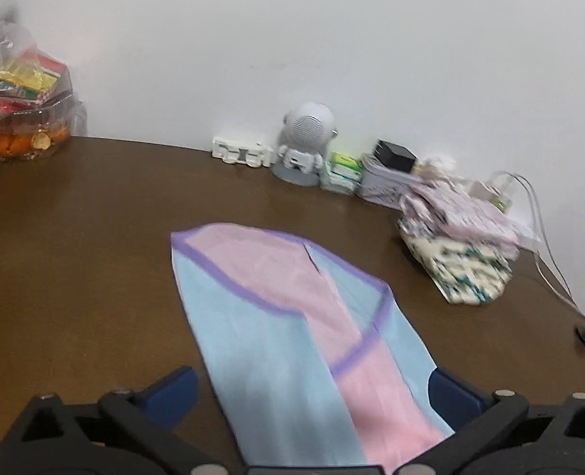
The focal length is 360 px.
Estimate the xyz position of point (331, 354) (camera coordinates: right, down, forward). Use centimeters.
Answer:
(3.3, 9.9, 28.8)

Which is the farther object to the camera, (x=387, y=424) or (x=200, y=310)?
(x=200, y=310)

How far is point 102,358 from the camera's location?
234mm

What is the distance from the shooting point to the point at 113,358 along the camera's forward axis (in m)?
0.237

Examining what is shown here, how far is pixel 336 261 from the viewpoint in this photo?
40.9 cm

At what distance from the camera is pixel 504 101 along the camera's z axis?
55.3 cm

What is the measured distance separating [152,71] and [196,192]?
263 millimetres

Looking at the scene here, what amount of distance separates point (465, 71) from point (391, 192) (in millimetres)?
271

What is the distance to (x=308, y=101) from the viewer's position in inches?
22.76

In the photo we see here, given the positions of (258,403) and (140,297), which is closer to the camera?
(258,403)

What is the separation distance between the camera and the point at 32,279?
27.3 centimetres

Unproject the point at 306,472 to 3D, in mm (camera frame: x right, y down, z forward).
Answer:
(2, 45, 57)

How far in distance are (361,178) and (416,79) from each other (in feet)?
0.683

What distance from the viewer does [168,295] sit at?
308 mm

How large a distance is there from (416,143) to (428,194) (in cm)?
20.3

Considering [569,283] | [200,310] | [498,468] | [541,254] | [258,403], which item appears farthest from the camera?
[569,283]

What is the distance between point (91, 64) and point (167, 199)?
0.345m

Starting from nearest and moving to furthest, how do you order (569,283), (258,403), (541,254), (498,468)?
(498,468), (258,403), (541,254), (569,283)

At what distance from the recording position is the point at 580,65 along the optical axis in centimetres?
48.3

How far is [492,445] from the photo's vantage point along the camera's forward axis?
6.2 centimetres

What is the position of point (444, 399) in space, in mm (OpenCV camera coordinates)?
(54, 57, 108)

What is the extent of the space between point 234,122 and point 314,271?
1.136 ft

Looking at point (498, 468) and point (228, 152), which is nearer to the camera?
point (498, 468)
